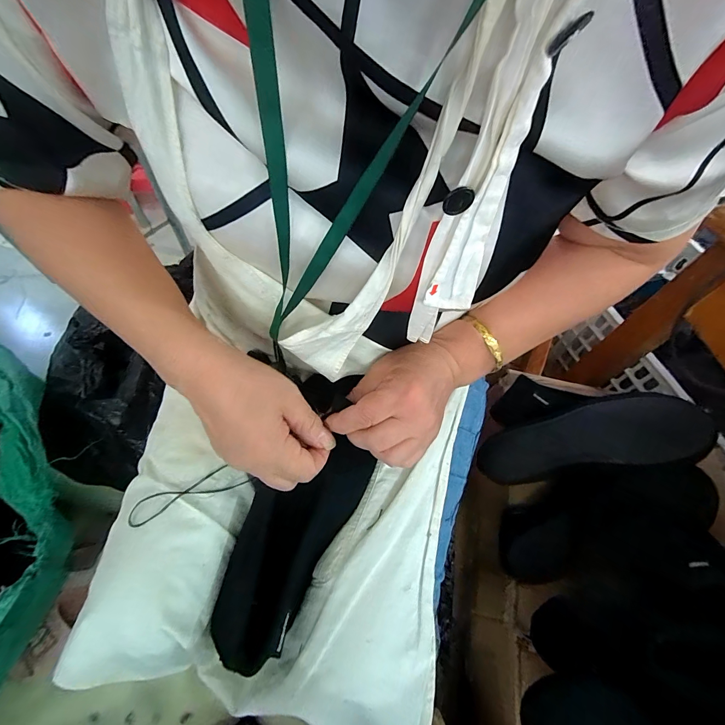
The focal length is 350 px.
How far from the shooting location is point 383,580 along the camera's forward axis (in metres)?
0.276

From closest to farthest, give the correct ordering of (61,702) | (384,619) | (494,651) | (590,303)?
1. (384,619)
2. (590,303)
3. (494,651)
4. (61,702)

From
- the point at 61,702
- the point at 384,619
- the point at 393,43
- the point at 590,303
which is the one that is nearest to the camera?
the point at 393,43

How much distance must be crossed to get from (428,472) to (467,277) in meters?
0.199

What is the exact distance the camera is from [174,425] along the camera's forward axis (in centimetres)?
32.9

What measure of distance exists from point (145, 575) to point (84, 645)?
0.187 ft

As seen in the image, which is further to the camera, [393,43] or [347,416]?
[347,416]

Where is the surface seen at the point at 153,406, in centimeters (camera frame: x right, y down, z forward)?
(-32.9, 6.8, 54.7)

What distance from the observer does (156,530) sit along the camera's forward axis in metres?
0.286

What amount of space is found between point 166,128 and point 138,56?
2.8 centimetres

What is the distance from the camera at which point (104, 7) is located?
146 millimetres

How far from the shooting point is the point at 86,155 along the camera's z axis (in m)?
0.226

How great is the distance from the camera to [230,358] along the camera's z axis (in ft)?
0.805

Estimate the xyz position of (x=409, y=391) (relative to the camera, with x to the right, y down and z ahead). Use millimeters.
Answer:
(36, 22, 268)

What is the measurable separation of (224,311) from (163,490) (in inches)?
6.73

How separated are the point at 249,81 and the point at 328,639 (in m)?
0.350

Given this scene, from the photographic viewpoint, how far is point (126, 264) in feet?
0.818

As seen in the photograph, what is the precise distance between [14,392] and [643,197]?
85.7cm

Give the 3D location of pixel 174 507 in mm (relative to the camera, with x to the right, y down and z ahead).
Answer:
(-157, 122, 293)

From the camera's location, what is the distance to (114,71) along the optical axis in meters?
0.172

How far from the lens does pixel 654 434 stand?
1.372ft

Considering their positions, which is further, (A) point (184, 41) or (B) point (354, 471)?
(B) point (354, 471)

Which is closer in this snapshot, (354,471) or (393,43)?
(393,43)
